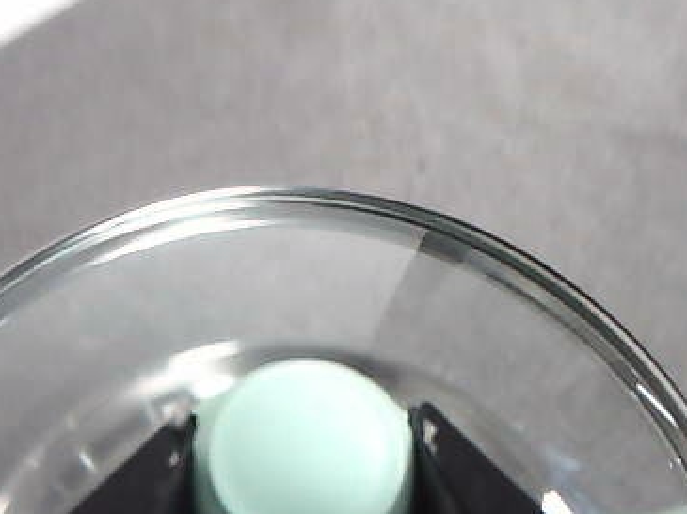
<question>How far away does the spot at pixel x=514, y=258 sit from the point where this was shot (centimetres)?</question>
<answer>18.3 centimetres</answer>
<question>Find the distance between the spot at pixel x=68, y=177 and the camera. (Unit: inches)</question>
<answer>19.1 inches</answer>
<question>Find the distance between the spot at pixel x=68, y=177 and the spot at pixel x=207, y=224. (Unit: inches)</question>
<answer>12.9 inches</answer>
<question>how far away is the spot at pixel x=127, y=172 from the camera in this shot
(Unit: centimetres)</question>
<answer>49.2 centimetres</answer>
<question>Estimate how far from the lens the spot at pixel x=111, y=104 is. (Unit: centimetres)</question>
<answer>53.0 centimetres</answer>
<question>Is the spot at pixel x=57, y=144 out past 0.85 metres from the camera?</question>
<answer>nope</answer>
